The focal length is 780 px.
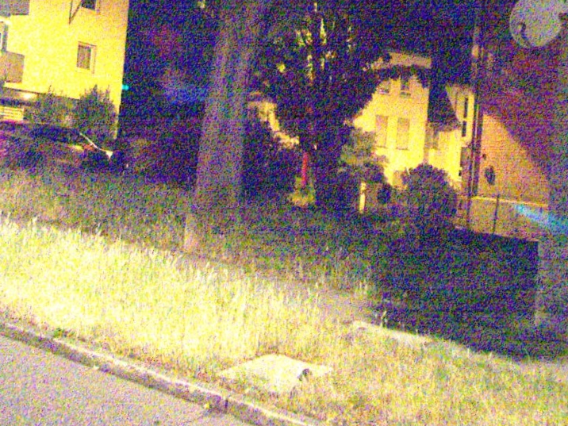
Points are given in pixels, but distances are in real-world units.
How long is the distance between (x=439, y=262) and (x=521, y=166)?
10.8 m

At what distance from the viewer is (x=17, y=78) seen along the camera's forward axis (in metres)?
31.1

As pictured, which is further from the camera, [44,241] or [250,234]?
[250,234]

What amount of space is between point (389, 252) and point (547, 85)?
10.8 m

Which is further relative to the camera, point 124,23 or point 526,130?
point 124,23

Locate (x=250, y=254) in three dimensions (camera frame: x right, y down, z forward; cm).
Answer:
(-44, 50, 995)

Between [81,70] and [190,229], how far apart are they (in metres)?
27.8

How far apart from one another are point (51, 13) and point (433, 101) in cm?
2135

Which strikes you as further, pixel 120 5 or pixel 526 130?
pixel 120 5

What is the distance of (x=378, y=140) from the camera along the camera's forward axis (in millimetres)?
41568

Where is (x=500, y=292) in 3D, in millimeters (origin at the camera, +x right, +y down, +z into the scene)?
(2589, 904, 9515)

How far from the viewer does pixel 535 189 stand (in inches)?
798

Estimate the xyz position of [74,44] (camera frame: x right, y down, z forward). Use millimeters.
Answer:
(-9516, -7400, 34954)

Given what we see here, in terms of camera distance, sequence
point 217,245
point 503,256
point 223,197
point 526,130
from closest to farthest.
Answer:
point 217,245 → point 223,197 → point 503,256 → point 526,130

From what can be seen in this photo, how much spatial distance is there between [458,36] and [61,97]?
27.5 m

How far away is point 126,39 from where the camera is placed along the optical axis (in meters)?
37.8

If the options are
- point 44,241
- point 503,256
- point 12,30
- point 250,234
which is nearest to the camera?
point 44,241

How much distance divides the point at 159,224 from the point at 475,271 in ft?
14.5

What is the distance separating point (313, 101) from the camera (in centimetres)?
2154

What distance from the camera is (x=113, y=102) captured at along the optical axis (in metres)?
32.6

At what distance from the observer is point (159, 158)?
2005 centimetres

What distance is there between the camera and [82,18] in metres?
35.2

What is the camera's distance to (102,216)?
11.6 metres
